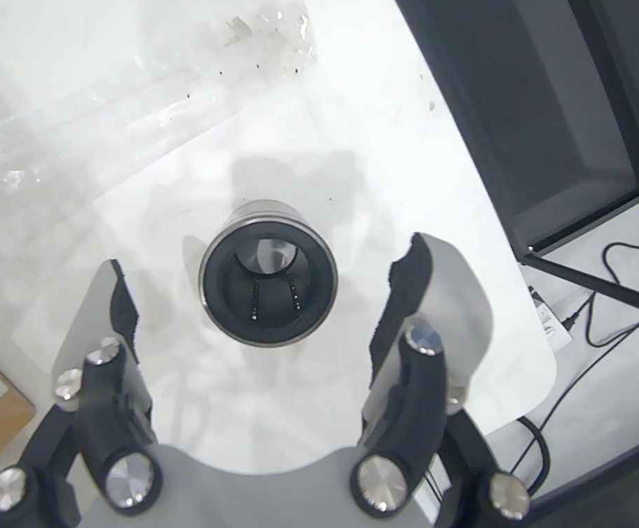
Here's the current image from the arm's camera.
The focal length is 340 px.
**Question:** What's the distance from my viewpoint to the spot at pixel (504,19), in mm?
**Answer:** 694 millimeters

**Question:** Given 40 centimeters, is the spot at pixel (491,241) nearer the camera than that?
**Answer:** yes

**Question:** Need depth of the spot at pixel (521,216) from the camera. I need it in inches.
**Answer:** 32.0 inches

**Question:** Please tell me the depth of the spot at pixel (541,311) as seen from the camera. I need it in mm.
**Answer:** 852 millimeters

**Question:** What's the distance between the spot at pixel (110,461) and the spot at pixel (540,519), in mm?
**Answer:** 1424 millimeters

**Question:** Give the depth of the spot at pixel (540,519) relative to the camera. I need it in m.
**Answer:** 1.044 meters

